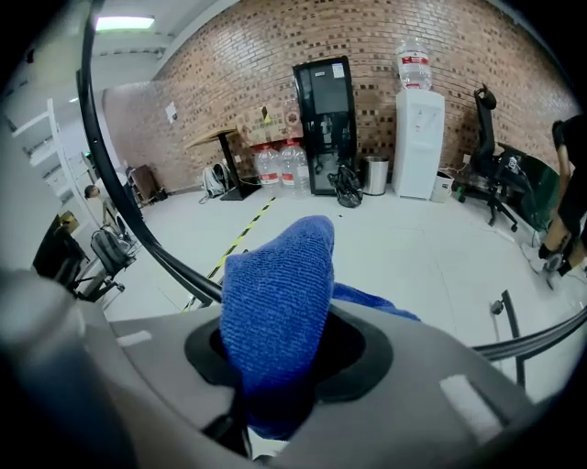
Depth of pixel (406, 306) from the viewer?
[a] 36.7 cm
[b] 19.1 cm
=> [a] 36.7 cm
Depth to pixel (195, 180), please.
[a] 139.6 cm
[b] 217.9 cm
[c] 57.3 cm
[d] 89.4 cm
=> [b] 217.9 cm
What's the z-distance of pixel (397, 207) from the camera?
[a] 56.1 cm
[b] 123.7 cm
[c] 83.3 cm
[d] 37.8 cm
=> [c] 83.3 cm
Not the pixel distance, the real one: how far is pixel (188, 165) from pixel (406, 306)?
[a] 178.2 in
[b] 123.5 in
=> [b] 123.5 in
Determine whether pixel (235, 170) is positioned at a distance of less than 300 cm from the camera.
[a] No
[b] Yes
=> [b] Yes
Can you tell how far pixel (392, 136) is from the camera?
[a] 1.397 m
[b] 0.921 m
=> [b] 0.921 m
